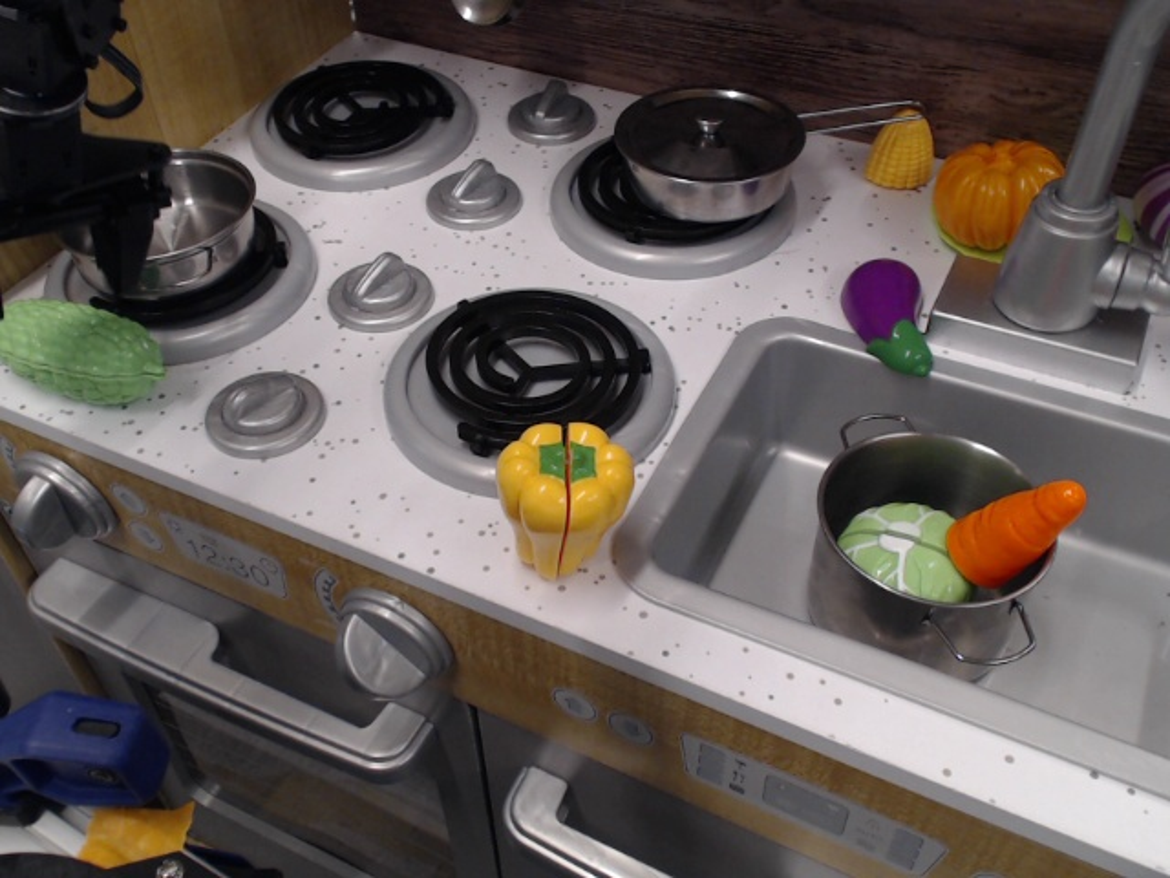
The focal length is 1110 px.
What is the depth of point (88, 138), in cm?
43.0
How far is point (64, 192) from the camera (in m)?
0.41
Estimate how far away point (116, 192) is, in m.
0.44
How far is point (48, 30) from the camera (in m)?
0.35
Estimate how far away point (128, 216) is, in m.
0.44
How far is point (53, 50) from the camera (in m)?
0.36
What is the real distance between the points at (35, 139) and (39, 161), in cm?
1.0
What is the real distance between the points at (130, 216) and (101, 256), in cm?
4.9
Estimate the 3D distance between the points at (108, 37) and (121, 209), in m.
0.07
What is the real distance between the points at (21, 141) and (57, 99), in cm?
2.3
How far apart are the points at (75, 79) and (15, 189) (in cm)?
4.8
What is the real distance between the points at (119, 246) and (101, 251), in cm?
3.2
